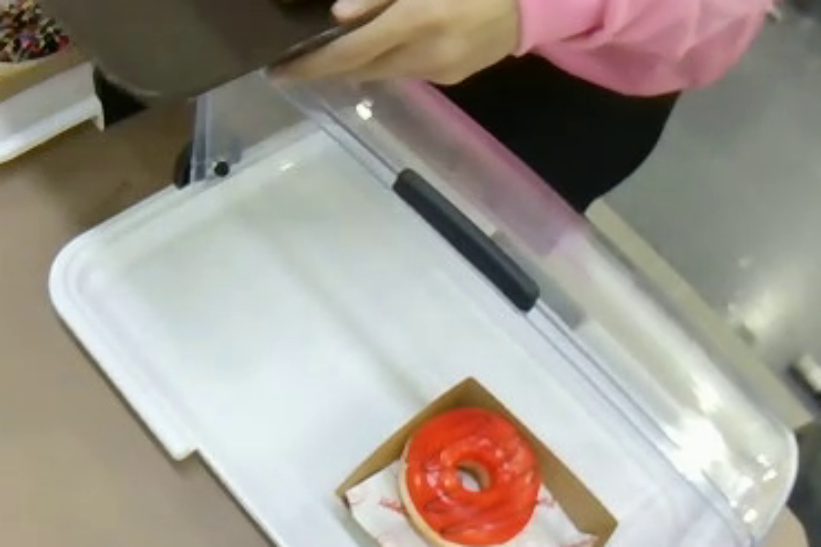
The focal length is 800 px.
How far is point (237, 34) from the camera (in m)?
0.398
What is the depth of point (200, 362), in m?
0.535
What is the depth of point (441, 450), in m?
0.501
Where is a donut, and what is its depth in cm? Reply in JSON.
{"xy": [463, 519], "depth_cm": 48.5}
